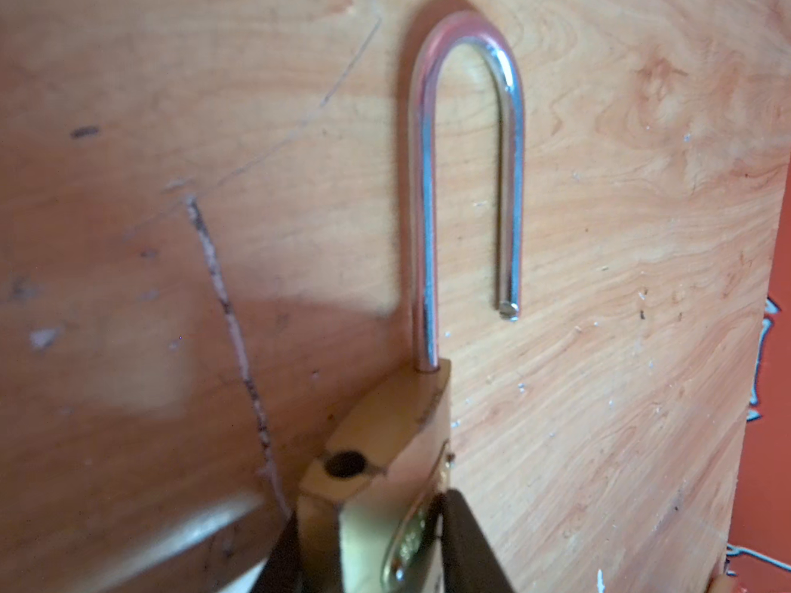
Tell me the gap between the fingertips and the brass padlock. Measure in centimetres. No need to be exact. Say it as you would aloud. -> two centimetres
